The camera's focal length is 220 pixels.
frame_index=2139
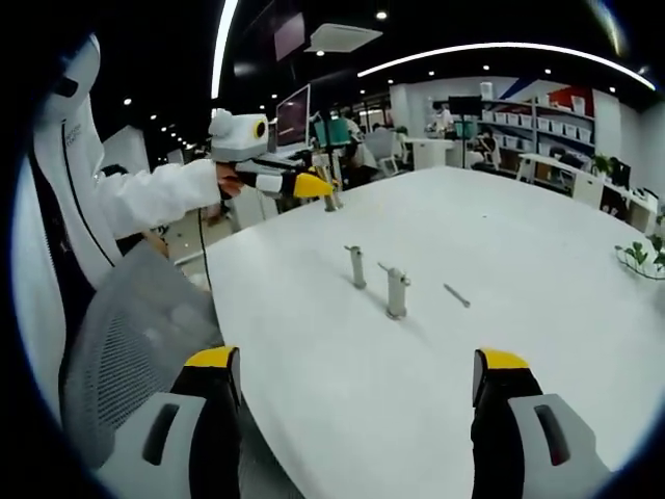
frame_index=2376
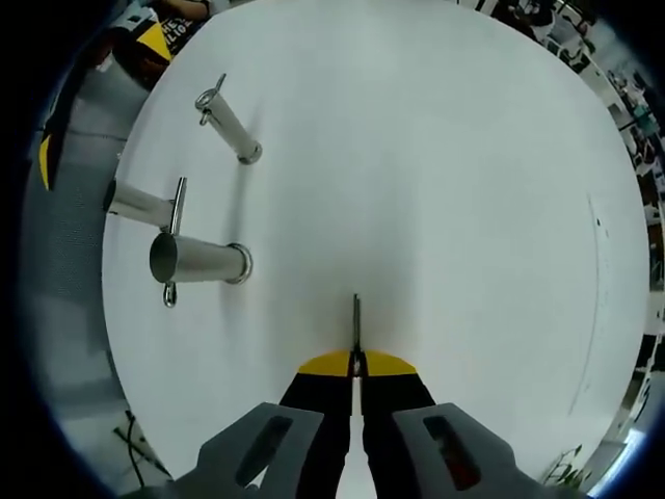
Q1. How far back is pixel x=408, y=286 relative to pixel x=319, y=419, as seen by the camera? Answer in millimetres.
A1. 70 mm

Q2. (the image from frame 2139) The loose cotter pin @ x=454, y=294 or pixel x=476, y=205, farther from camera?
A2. pixel x=476, y=205

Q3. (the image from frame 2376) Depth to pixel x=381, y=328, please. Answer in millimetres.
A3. 120 mm

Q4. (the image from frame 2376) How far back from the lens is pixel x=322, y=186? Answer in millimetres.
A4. 128 mm

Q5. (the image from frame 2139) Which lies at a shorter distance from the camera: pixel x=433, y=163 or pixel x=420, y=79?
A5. pixel x=433, y=163

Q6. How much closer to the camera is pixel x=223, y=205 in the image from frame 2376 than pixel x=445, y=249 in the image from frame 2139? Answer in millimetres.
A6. 238 mm

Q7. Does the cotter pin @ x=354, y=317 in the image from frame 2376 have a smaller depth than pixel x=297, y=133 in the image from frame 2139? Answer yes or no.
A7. yes

